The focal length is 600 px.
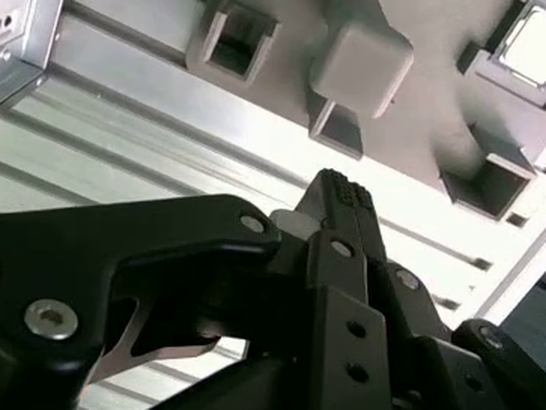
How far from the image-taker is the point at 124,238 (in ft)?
0.313

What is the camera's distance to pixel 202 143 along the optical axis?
38.4 centimetres

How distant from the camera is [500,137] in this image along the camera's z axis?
0.362 metres

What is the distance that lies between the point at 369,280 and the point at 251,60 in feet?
0.692

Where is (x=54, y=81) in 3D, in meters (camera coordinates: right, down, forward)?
(-0.133, -0.075, 0.372)

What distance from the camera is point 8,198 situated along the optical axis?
1.355ft

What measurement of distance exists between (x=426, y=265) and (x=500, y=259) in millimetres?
51

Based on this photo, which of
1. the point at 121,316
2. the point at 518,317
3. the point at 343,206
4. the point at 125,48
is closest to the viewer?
the point at 121,316

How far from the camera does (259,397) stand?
80mm

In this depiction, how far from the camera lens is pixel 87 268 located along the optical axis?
0.086 m

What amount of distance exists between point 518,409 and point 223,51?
0.263 m

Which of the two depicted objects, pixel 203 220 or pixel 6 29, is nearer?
pixel 203 220

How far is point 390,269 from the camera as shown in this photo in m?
0.127

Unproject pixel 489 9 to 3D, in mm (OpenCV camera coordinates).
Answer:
(119, -107, 328)

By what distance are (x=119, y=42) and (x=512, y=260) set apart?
0.966ft

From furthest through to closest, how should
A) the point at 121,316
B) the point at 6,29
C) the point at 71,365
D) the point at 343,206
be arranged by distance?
the point at 6,29
the point at 343,206
the point at 121,316
the point at 71,365

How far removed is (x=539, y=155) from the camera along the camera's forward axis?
1.201ft

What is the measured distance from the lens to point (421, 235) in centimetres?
40.4

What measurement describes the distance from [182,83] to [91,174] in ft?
0.301

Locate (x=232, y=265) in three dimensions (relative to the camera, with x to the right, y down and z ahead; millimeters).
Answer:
(-7, 11, 109)

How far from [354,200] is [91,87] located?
0.862 feet

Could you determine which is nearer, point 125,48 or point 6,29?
point 6,29

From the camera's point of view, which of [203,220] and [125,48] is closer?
[203,220]
